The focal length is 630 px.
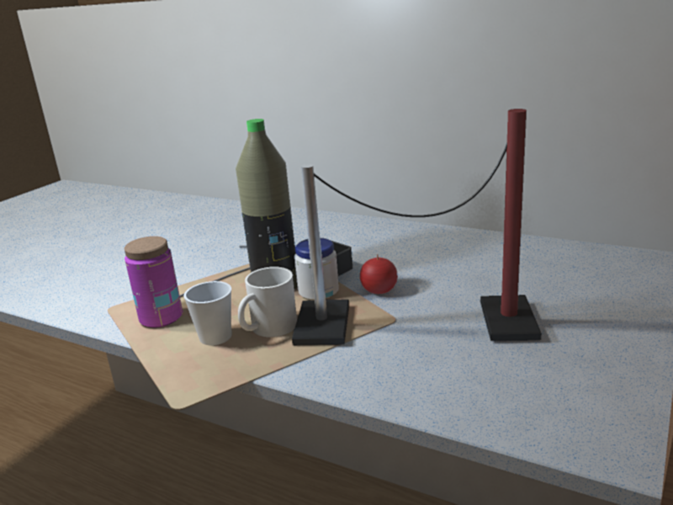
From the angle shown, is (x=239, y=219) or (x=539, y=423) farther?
(x=239, y=219)

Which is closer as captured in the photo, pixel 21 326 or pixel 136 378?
pixel 21 326

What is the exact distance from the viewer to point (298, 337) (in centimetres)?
97.8

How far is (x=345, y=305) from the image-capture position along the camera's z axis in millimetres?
1063

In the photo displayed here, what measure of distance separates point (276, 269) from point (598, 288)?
0.556m

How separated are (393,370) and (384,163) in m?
0.635

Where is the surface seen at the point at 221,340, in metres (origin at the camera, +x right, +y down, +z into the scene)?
(-0.183, 0.140, 1.005)

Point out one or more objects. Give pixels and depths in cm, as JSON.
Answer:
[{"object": "jar", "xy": [153, 281], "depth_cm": 103.2}, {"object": "cup", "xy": [212, 312], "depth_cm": 97.3}, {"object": "bottle", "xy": [265, 203], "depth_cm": 107.6}]

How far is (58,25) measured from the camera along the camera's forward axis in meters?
1.750

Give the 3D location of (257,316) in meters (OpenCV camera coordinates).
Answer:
(-0.126, 0.103, 1.007)

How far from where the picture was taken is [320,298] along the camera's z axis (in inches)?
39.61

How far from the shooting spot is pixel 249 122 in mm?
1052

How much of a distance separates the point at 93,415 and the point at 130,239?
3.346 ft

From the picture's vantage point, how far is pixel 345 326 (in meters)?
1.000

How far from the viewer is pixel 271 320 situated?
1002mm

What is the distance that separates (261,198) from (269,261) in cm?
11.8

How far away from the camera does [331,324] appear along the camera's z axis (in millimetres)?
1007

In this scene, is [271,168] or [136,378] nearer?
[271,168]
